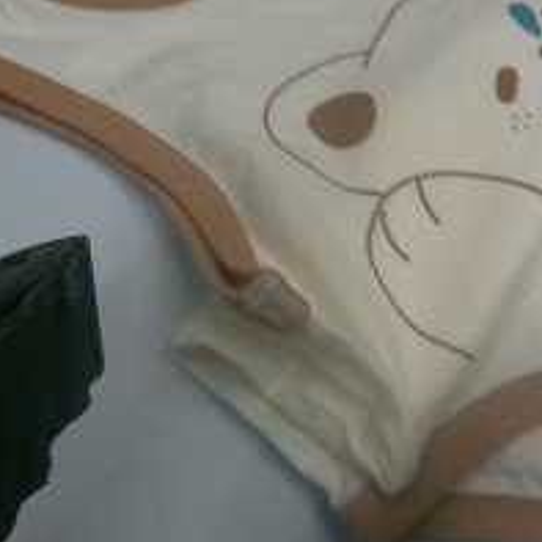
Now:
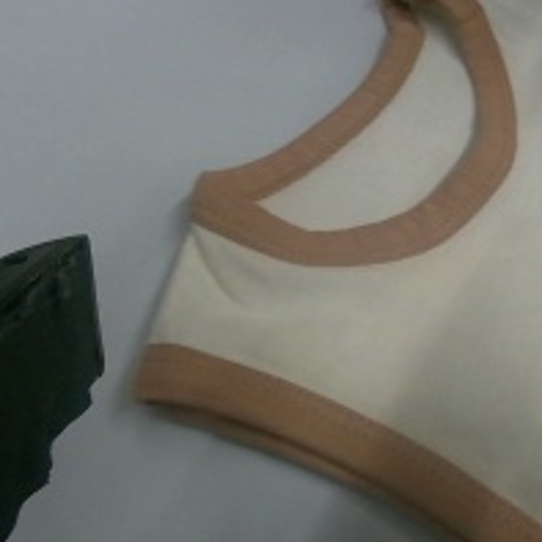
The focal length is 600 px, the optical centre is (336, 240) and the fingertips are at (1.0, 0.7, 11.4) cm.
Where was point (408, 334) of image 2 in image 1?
[138, 53]
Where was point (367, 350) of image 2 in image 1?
[103, 60]
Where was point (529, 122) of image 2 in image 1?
out of view
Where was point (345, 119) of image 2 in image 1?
out of view
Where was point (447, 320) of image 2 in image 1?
[172, 46]
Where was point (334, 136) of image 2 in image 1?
out of view
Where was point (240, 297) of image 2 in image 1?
[11, 19]
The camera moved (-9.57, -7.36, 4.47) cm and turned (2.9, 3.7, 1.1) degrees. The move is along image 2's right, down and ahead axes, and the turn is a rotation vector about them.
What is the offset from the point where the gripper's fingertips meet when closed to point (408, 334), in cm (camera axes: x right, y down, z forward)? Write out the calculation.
Same point in image 1: (138, 53)
Lens distortion: small
Without the rotation = (138, 53) rotated by (-2.9, -3.7, -1.1) degrees = (94, 86)
Disparity in x = 94 − 408 = -314 px
Pixels from centre = 94 − 336 = -242 px
Depth = (focal length × move right − pixels from centre × move ahead) ÷ disparity = (600 × (-9.57) − (-242) × 4.47) ÷ (-314) = (-5742 − (-1081.74)) ÷ (-314) = -4660.26 ÷ (-314) = 14.8 cm
Right of the camera = (x − centre x) × depth ÷ focal length = (408 − 336) × 14.8 ÷ 600 = 1.8 cm
Down from the camera = (y − centre y) × depth ÷ focal length = (334 − 240) × 14.8 ÷ 600 = 2.3 cm
From the fingertips = (right, down, depth) − fingertips = (1.8, 2.3, 14.8) − (1.0, 0.7, 11.4) = (0.8, 1.6, 3.4) cm
Between the fingers? no
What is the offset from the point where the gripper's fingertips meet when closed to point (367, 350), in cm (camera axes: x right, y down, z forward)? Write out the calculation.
Same point in image 1: (103, 60)
Lens distortion: small
Without the rotation = (103, 60) rotated by (-2.9, -3.7, -1.1) degrees = (58, 93)
Disparity in x = 58 − 367 = -309 px
Pixels from centre = 58 − 336 = -278 px
Depth = (focal length × move right − pixels from centre × move ahead) ÷ disparity = (600 × (-9.57) − (-278) × 4.47) ÷ (-309) = (-5742 − (-1242.66)) ÷ (-309) = -4499.34 ÷ (-309) = 14.6 cm
Right of the camera = (x − centre x) × depth ÷ focal length = (367 − 336) × 14.6 ÷ 600 = 0.8 cm
Down from the camera = (y − centre y) × depth ÷ focal length = (350 − 240) × 14.6 ÷ 600 = 2.7 cm
From the fingertips = (right, down, depth) − fingertips = (0.8, 2.7, 14.6) − (1.0, 0.7, 11.4) = (-0.2, 2.0, 3.2) cm
Between the fingers? no
